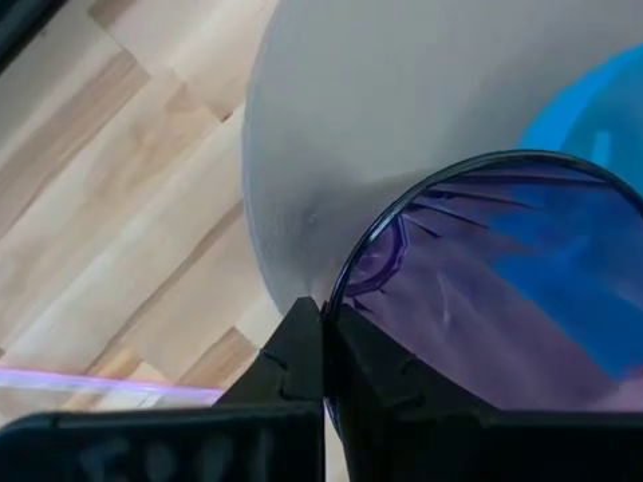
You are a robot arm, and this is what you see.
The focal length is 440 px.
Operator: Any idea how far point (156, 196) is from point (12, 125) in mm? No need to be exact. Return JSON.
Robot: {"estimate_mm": 72}
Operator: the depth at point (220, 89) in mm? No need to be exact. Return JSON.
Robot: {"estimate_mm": 209}
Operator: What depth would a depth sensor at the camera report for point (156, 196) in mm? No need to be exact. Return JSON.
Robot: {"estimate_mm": 213}
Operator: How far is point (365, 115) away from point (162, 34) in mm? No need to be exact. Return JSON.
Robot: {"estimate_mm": 106}
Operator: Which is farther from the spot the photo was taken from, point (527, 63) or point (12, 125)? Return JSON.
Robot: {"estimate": "point (527, 63)"}
